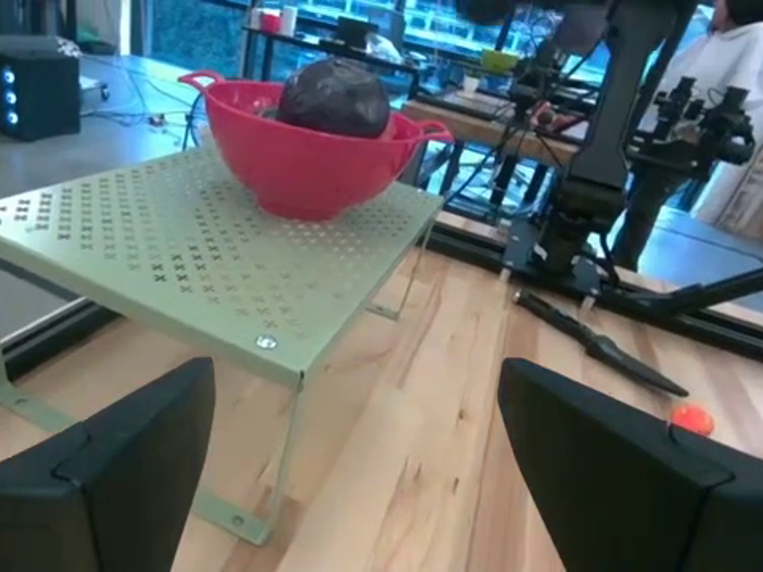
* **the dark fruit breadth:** 2.6 in
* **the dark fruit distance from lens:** 11.2 in
